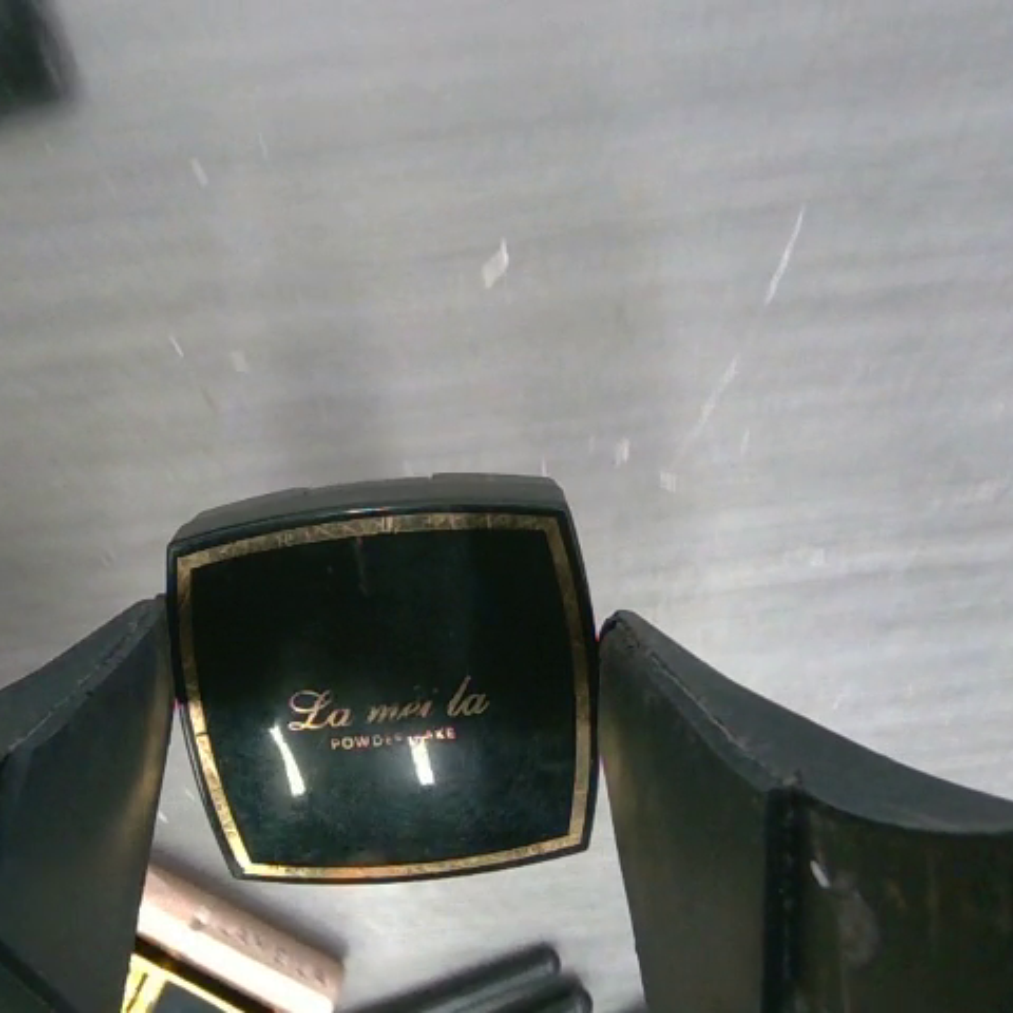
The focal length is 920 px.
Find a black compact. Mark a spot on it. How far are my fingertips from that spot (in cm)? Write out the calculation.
Where the fingertips would meet: at (383, 629), depth ≈ 14.9 cm
Black compact: at (385, 697), depth ≈ 13.8 cm
Ahead = object depth − fingertip depth = 13.8 − 14.9 = -1.1 cm
Right of the fingertips ≈ 0.0 cm
Down from the fingertips ≈ 0.9 cm
Straight-line distance = √(ahead² + right² + down²) = √((-1.1)² + 0.0² + 0.9²) = 1.4 cm
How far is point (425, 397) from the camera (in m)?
0.294
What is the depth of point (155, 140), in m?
0.298
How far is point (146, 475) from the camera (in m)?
0.296
